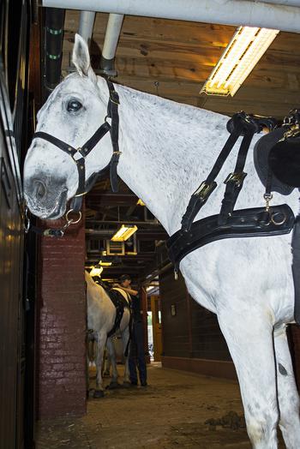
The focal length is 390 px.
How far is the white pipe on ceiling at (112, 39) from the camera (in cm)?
324.6
